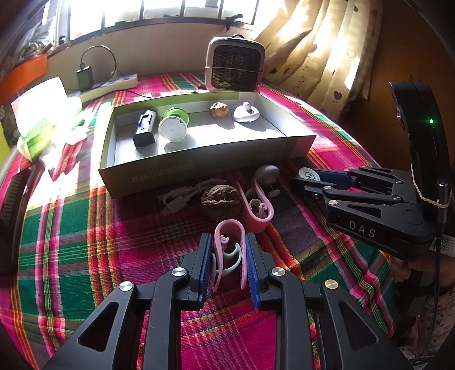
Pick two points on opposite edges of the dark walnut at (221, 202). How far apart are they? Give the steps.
Actual size ≈ 3.0 cm
Opposite edges: (202, 207), (240, 198)
Apparent size = √((240 - 202)² + (207 - 198)²) = 39 px
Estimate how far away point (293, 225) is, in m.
0.148
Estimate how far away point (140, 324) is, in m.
0.054
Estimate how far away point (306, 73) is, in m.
0.594
